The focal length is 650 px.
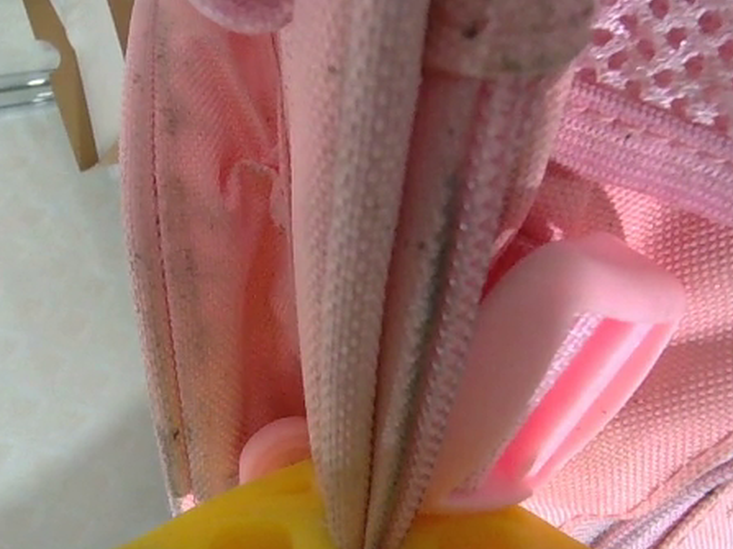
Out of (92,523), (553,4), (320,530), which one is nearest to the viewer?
(553,4)

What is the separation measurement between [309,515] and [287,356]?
3.2 cm

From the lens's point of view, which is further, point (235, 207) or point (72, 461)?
point (72, 461)

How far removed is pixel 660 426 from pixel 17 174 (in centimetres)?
77.4

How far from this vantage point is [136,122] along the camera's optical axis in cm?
9.2

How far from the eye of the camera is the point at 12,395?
26.04 inches

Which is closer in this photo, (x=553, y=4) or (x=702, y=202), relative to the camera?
(x=553, y=4)

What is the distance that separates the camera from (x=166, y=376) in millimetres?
98

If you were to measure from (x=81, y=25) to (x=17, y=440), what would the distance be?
41.6 centimetres

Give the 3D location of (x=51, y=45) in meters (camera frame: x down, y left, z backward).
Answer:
(-0.202, 0.276, -0.551)

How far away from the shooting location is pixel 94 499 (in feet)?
2.21

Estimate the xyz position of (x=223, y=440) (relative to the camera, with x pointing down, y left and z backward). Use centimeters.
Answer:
(2.5, 2.2, -10.0)

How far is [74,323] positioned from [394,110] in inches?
28.90

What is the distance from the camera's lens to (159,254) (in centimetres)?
9.5

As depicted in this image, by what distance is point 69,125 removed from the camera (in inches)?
21.82

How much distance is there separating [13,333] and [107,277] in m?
0.11

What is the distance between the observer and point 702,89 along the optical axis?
3.14 inches

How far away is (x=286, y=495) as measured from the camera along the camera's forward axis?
0.258 feet

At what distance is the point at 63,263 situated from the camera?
2.361ft

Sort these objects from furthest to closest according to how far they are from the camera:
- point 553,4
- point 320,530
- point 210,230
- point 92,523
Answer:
1. point 92,523
2. point 210,230
3. point 320,530
4. point 553,4

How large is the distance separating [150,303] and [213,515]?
35mm

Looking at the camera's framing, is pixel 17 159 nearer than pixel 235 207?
No

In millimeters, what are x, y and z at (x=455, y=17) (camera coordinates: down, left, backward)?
(-21, -7, -51)
